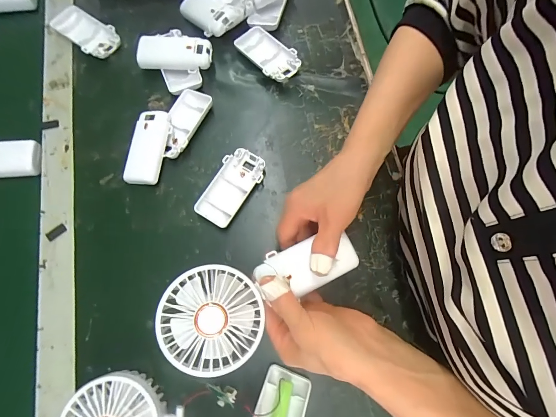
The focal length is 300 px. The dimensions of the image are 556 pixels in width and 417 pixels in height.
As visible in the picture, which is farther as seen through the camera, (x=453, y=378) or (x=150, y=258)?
(x=150, y=258)

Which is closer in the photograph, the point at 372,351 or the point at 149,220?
the point at 372,351

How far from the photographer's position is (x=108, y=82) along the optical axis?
1.398 feet

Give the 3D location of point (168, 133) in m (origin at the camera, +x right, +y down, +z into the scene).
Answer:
(-0.135, -0.092, 0.373)

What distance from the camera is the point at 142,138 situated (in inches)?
14.44

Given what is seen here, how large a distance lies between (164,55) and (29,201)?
308 millimetres

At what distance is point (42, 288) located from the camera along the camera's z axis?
1.110 feet

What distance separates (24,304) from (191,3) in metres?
0.495

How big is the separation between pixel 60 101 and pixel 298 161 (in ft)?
1.073

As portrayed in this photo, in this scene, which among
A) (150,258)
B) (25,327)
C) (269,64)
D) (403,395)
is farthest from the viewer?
(25,327)

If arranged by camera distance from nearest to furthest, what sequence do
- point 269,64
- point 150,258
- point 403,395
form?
point 403,395 → point 150,258 → point 269,64

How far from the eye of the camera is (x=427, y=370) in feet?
0.799

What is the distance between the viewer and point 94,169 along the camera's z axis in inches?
14.88

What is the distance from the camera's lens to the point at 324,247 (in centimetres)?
25.8

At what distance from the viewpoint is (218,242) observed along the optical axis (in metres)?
0.349

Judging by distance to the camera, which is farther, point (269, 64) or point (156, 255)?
point (269, 64)

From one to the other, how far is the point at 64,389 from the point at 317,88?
450 millimetres

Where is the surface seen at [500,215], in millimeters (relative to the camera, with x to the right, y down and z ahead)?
(140, 4, 191)

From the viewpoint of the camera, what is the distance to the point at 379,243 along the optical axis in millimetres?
347

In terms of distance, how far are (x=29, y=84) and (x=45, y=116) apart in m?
0.359

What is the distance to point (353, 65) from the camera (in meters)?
0.411

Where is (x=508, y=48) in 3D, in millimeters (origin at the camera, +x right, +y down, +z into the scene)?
(154, -107, 202)

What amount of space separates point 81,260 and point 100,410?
15.6cm
